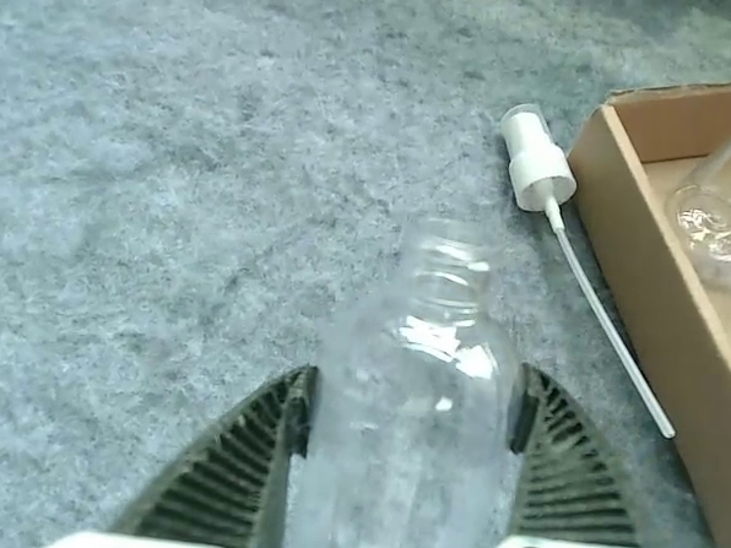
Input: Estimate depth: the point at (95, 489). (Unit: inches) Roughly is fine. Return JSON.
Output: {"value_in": 7}
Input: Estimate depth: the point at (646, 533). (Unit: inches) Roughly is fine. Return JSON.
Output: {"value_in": 3}
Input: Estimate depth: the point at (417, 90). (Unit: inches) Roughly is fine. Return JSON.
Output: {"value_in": 10}
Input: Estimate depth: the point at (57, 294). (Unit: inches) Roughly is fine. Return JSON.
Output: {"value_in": 8}
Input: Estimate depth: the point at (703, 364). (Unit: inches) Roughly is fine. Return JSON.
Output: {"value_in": 6}
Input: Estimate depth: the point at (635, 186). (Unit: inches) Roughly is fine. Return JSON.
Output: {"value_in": 7}
